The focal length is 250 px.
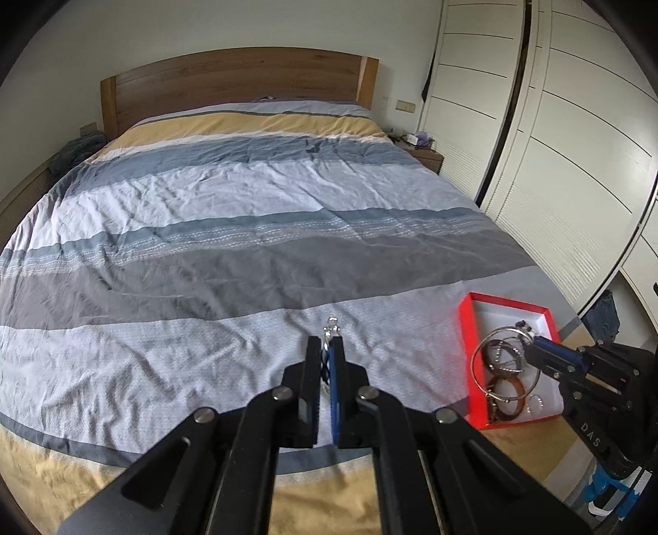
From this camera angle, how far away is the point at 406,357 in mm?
302

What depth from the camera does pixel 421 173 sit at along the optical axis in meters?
0.831

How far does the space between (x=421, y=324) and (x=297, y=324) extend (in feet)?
0.573

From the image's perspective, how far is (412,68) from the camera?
132.6 cm

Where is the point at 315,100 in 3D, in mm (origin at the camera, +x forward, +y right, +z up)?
(1240, -61, 1051)

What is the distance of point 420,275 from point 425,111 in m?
1.876

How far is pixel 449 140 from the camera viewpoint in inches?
56.71

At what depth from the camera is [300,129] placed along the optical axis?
1071 mm

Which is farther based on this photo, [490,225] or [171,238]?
[490,225]

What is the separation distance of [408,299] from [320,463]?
10.29 inches

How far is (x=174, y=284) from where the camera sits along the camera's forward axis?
0.338 m

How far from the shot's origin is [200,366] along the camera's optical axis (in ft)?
0.850

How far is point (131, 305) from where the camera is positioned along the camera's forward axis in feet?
0.968

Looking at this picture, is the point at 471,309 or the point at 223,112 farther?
the point at 223,112

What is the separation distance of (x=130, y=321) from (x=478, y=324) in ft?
1.726

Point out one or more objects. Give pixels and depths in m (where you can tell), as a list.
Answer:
- thin twisted silver bangle (331, 324)
- red tray (470, 347): 0.301 m
- brown bangle (508, 397)
- nightstand (423, 152): 1.505 m
- wooden headboard (238, 82): 1.136 m
- bed (246, 214): 0.501 m

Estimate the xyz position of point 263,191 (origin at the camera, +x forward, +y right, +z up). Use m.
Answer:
(0.582, -0.151, 0.211)

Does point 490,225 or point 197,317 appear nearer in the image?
point 197,317
